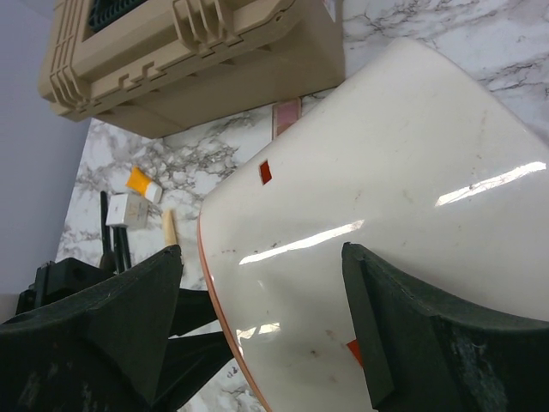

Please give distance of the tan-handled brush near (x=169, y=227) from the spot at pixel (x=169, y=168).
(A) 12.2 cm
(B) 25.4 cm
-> A
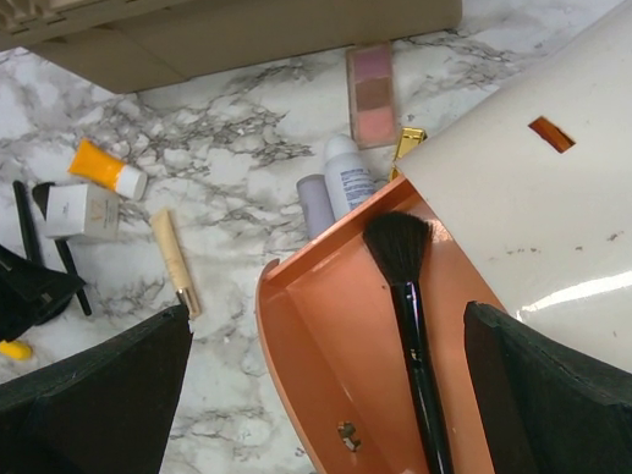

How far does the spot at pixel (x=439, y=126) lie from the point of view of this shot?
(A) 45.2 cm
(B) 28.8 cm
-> A
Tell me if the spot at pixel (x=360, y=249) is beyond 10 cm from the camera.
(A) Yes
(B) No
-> A
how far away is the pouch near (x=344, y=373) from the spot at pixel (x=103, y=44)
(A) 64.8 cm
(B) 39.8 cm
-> B
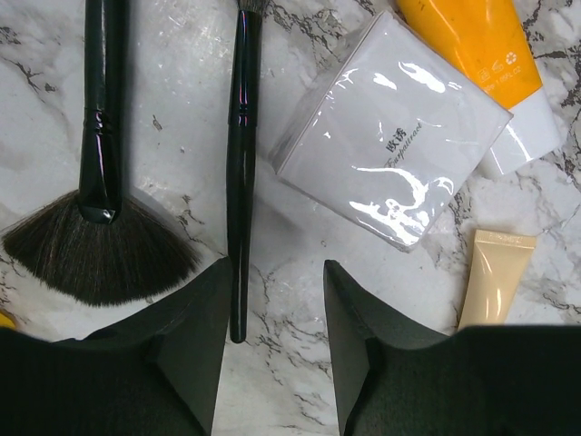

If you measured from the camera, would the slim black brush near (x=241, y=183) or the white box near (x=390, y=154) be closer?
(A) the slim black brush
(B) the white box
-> B
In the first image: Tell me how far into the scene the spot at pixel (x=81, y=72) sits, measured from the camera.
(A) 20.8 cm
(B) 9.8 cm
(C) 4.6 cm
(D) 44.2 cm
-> D
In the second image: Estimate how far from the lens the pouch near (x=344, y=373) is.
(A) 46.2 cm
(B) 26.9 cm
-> B
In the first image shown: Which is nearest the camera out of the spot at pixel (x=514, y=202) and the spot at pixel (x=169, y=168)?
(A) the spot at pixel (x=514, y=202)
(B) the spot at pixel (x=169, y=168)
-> A
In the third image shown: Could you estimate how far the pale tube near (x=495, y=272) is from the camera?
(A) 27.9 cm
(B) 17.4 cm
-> B
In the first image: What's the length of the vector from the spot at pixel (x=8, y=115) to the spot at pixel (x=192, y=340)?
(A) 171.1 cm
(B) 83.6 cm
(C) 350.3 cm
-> B
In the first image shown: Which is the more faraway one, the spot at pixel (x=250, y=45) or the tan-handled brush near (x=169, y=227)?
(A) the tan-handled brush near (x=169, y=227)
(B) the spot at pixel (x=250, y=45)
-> A
